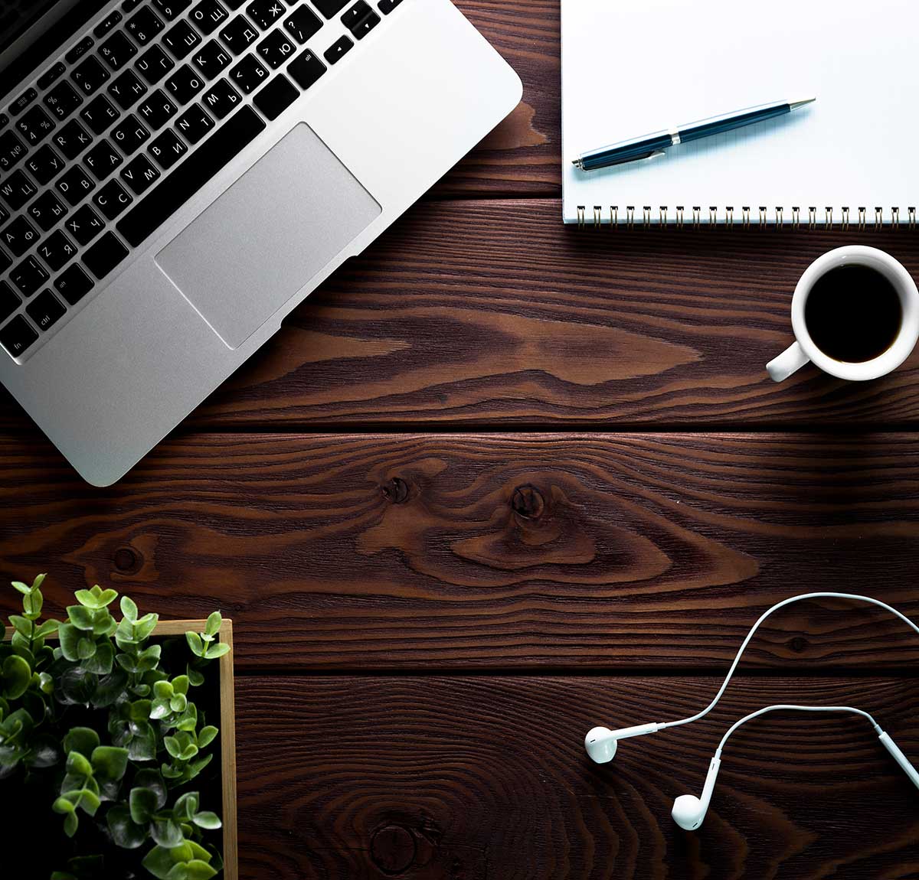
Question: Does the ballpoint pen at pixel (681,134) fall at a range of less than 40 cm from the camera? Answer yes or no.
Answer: No.

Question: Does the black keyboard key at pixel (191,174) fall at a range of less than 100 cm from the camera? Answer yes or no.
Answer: Yes.

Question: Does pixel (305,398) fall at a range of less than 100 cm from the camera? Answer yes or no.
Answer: Yes.

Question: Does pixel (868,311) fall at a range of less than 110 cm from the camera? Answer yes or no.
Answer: Yes.

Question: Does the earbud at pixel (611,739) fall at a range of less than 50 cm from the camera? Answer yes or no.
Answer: No.

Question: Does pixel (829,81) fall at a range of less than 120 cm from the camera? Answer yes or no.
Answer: Yes.

